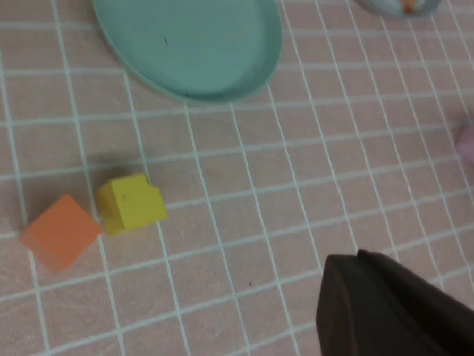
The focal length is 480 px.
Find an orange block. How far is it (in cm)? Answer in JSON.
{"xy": [62, 232], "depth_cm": 30.2}
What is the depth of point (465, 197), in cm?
55.4
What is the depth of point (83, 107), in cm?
37.9
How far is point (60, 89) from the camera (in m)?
0.38
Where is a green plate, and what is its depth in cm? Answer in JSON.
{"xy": [190, 24], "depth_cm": 45.3}
